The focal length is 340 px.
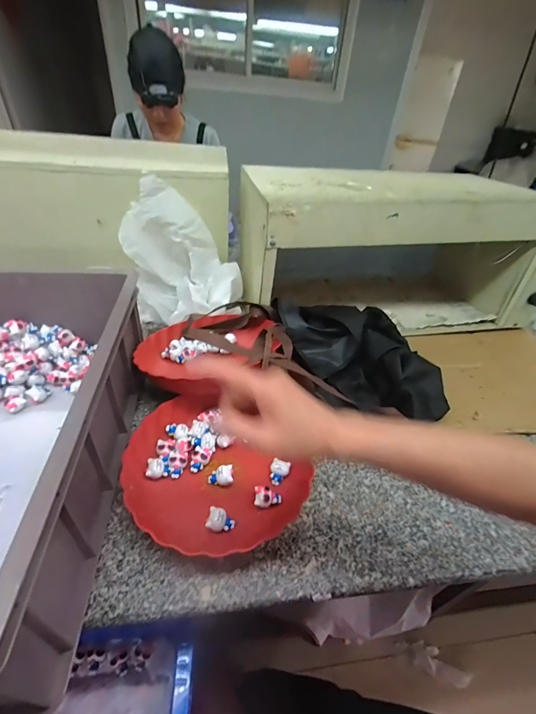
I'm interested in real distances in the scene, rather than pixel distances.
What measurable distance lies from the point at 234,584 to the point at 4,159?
814 mm

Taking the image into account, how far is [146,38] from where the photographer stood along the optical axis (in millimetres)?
994

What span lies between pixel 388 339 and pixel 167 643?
0.58m

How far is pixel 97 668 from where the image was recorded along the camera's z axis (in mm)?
486

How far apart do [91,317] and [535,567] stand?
73.3 cm

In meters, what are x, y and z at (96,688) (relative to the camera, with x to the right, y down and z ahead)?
(-0.239, 0.462, 0.477)

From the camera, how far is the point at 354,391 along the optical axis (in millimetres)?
577

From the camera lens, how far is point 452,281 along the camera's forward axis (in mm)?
889

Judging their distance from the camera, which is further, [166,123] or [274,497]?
[166,123]

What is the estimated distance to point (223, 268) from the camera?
2.398 feet

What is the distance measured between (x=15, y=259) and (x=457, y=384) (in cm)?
95.5

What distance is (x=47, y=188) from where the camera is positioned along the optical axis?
2.220 ft

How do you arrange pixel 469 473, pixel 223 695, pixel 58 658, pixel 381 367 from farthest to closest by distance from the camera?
pixel 223 695
pixel 381 367
pixel 58 658
pixel 469 473

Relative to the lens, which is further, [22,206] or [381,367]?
[22,206]

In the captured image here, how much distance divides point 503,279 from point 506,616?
92.1 cm

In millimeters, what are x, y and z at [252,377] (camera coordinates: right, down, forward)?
(-13, 17, 290)

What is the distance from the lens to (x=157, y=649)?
50.5cm

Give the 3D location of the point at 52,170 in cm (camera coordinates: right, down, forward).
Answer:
(-41.4, -35.8, 65.8)

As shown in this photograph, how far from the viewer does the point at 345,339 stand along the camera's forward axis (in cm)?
59.7

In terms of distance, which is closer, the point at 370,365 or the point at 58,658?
the point at 58,658

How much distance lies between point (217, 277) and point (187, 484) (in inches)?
16.80

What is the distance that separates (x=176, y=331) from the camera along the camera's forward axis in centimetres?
66.3

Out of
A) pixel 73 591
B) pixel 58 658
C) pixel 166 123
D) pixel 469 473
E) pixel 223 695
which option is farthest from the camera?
pixel 166 123
